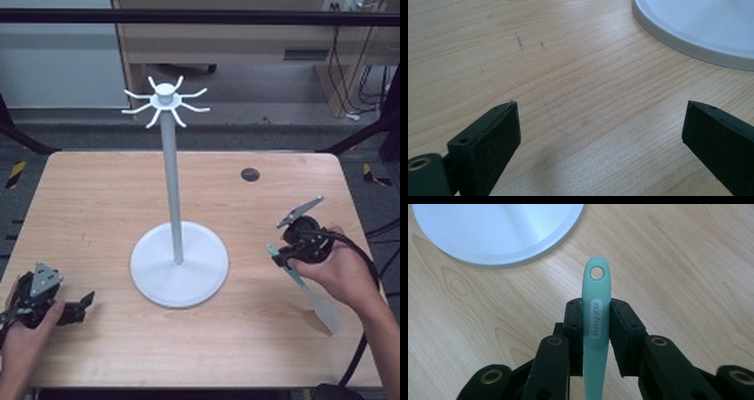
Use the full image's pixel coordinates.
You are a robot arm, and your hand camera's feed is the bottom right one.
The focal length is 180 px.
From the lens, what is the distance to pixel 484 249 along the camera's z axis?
19.7 centimetres

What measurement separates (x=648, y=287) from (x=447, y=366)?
23.1 cm

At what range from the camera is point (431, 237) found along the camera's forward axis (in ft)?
0.652

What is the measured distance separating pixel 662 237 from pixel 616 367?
0.161m

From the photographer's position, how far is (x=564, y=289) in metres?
0.200

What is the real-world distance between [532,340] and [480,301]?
72mm

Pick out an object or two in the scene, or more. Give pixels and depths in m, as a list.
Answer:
- mint-green spatula [596, 322]: 0.099 m

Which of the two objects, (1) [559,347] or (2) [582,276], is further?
(2) [582,276]

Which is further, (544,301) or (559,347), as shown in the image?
(544,301)

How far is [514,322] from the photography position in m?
0.192

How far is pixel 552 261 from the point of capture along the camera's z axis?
8.10 inches

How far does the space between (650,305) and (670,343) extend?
0.137 m

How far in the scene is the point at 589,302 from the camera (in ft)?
0.317

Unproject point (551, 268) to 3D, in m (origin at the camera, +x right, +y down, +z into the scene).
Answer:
(-0.034, -0.038, 0.204)

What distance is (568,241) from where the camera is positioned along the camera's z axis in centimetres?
21.1

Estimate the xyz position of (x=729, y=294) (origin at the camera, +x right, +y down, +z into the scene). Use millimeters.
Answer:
(168, -8, 199)

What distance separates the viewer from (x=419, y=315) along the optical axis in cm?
19.1

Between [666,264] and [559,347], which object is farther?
[666,264]
